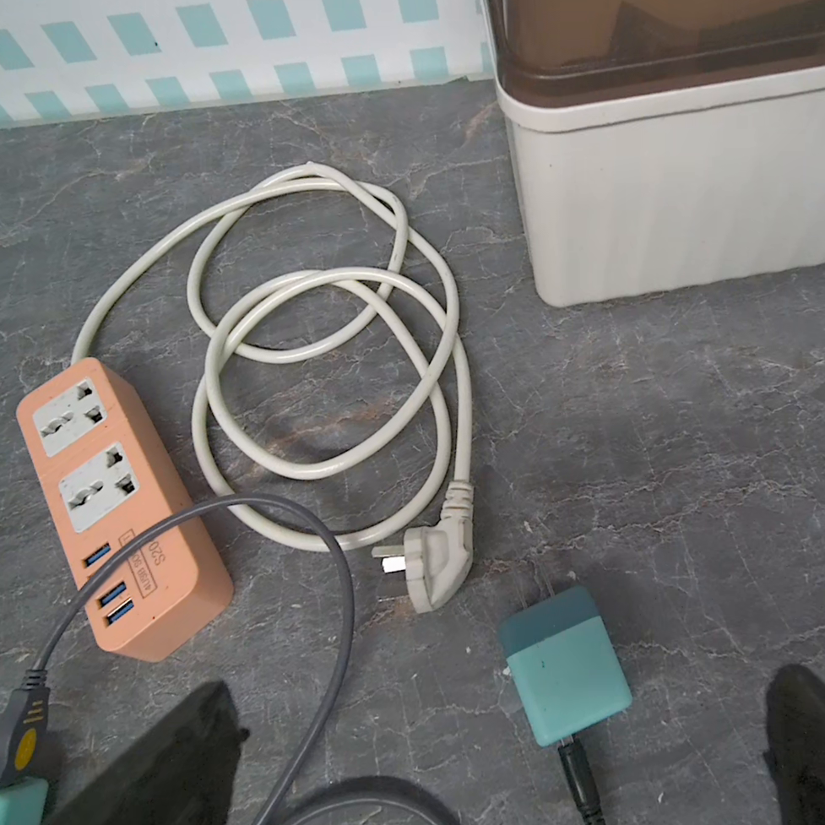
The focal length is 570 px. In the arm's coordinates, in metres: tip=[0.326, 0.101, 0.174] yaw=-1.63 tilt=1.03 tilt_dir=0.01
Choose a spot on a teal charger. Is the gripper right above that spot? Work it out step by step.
Teal charger: pixel (570, 681)
Where the gripper would land: (543, 764)
Gap right in the picture ≈ 0.013 m
Gap up in the picture ≈ 0.025 m
Picture right, in the arm's axes = (cos(yaw), sin(yaw)) = (cos(-1.63), sin(-1.63)) = (-0.059, -0.998)
Picture up, in the arm's axes = (-sin(yaw), cos(yaw)) = (0.998, -0.059)
Move = gap right * picture right + gap up * picture up = 0.013 * (-0.059, -0.998) + 0.025 * (0.998, -0.059) = (0.024, -0.014) m
Goal = tip + move = (0.326, 0.101) + (0.024, -0.014) = (0.350, 0.087) m
Length of the move = sqrt(0.024^2 + (-0.014)^2) = 0.028 m
Lined up (within 0.02 m)? 0.028 >= 0.02, so no
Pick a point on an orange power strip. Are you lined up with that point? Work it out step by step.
Orange power strip: pixel (108, 477)
Where the gripper would land: (543, 764)
Gap right in the picture ≈ -0.213 m
Gap up in the picture ≈ 0.115 m
Picture right, in the arm's axes = (cos(yaw), sin(yaw)) = (cos(-1.63), sin(-1.63)) = (-0.059, -0.998)
Picture up, in the arm's axes = (-sin(yaw), cos(yaw)) = (0.998, -0.059)
Move = gap right * picture right + gap up * picture up = -0.213 * (-0.059, -0.998) + 0.115 * (0.998, -0.059) = (0.127, 0.206) m
Goal = tip + move = (0.326, 0.101) + (0.127, 0.206) = (0.453, 0.307) m
Length of the move = sqrt(0.127^2 + 0.206^2) = 0.242 m
Lined up (within 0.02 m)? 0.242 >= 0.02, so no
